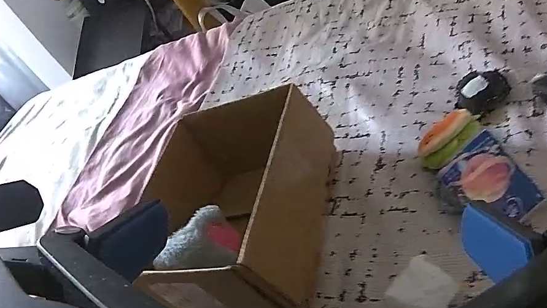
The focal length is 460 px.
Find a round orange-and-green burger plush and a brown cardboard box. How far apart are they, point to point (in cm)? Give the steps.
Round orange-and-green burger plush: pixel (445, 140), depth ~ 33.5 cm
Brown cardboard box: pixel (277, 190), depth ~ 33.5 cm
Difference in the image plane ~ 13.1 cm
Depth difference = 33.5 - 33.5 = 0.0 cm
Straight-line distance = sqrt(difference in the image plane**2 + depth difference**2) = sqrt(13.1**2 + 0.0**2) = 13.1 cm
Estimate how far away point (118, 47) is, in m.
1.40
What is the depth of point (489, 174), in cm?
30.4
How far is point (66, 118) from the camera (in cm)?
99.5
